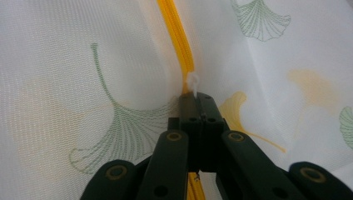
[INFO] lens-to-zipper at (177, 37) distance: 11.6 cm
[INFO] measured depth of the point at (256, 24): 15.2 cm
[INFO] camera range to the point at (308, 56): 16.0 cm
[INFO] straight-line distance the zipper at (177, 37) to the point at (308, 56): 12.5 cm
[INFO] the point at (129, 31) depth: 12.8 cm
